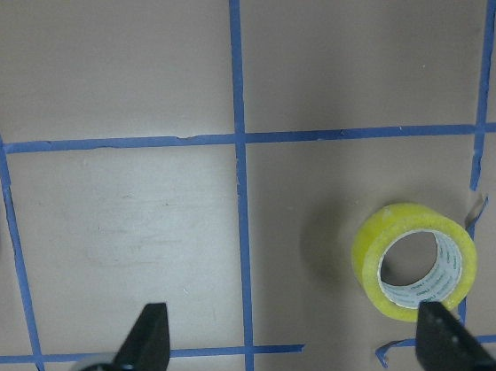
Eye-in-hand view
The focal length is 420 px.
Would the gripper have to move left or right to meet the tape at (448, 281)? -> right
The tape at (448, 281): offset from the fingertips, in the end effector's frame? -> right by 16.7 cm, then down by 8.1 cm, then forward by 24.3 cm
